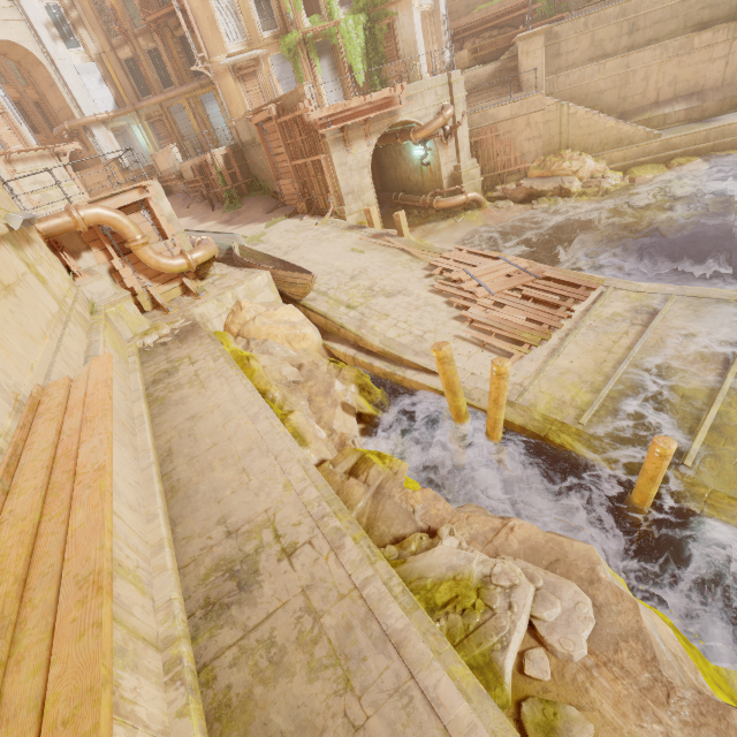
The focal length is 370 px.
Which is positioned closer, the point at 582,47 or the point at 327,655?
the point at 327,655

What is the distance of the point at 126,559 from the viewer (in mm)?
3334

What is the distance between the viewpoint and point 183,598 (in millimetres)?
3549

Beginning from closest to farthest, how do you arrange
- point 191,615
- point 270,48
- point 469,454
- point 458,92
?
1. point 191,615
2. point 469,454
3. point 458,92
4. point 270,48

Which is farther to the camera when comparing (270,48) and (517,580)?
(270,48)

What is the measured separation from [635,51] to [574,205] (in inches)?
328

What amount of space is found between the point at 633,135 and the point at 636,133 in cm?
12

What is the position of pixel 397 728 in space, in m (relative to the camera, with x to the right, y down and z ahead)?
(0.19, 2.36, 2.42)

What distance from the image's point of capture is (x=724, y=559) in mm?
5820

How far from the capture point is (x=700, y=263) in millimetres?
12656

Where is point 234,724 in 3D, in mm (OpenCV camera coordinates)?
(-966, 2565, 2652)

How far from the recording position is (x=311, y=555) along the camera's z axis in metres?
3.56

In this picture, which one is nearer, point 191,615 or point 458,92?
point 191,615

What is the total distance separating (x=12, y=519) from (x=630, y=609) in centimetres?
547

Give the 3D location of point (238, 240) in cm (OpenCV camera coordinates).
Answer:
(-544, -539, 1547)

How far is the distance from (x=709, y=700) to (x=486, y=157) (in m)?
22.5

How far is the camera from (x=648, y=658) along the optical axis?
11.4 ft

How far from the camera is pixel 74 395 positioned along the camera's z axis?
3.67 metres

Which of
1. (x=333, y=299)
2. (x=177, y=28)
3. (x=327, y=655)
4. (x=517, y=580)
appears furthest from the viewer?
(x=177, y=28)

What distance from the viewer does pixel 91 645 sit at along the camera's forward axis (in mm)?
1523

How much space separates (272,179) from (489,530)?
22.5 metres

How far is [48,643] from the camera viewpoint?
160 centimetres

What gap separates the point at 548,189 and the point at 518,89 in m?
6.09
